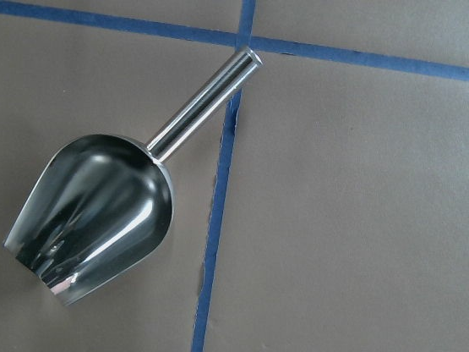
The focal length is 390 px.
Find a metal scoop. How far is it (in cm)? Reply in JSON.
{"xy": [95, 213], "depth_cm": 29.2}
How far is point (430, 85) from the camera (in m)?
0.308
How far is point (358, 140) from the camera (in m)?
0.314
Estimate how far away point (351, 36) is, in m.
0.303
